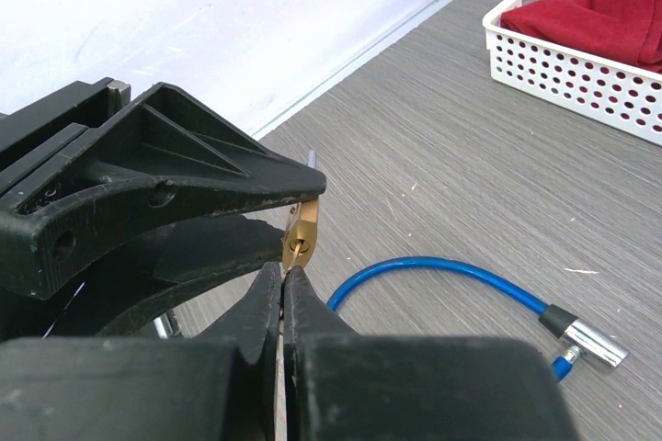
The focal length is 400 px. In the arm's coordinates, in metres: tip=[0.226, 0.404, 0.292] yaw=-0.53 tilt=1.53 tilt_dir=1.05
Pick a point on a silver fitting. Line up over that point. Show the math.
Silver fitting: at (604, 353)
Spot straight below the gripper: (393, 419)
Error right in the picture: about 0.171 m
Error up in the picture: about 0.029 m
Picture right, in the arm's axes = (cos(yaw), sin(yaw)) = (cos(-0.53), sin(-0.53)) = (0.863, -0.506)
Picture up, in the arm's axes = (-sin(yaw), cos(yaw)) = (0.506, 0.863)
Move = error right * picture right + error up * picture up = 0.171 * (0.863, -0.506) + 0.029 * (0.506, 0.863) = (0.162, -0.061) m
New position = tip + move = (0.226, 0.404) + (0.162, -0.061) = (0.388, 0.343) m
Distance to move = sqrt(0.162^2 + (-0.061)^2) = 0.173 m
Already lined up (within 0.02 m)? 0.173 >= 0.02, so no
